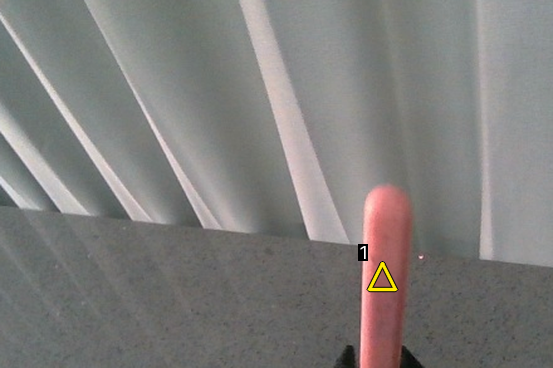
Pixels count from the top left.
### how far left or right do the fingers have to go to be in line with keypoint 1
right by 0.2 centimeters

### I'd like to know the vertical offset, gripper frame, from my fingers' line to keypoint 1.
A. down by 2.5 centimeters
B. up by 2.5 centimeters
B.

